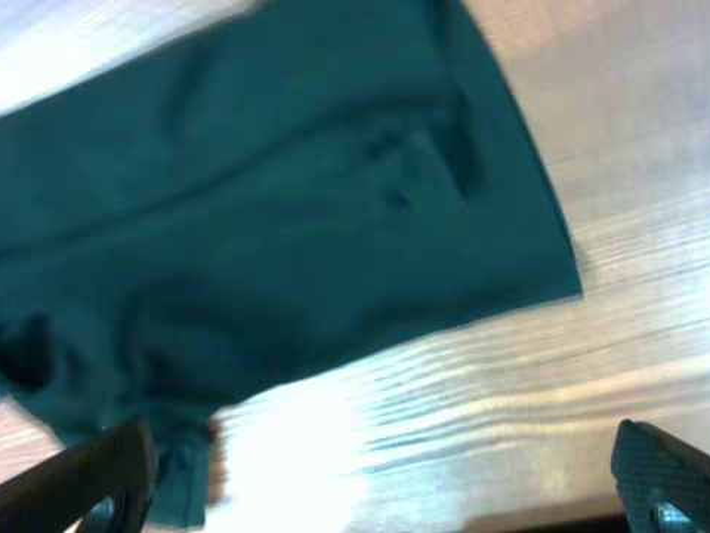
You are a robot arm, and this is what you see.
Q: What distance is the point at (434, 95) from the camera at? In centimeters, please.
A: 29.8 cm.
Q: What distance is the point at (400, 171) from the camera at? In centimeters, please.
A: 31.7 cm.
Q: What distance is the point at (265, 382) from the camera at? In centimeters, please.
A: 40.5 cm.
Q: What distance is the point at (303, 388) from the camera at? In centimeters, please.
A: 39.7 cm.
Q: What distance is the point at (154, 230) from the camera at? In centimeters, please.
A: 38.5 cm.
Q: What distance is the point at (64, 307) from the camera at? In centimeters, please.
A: 43.6 cm.
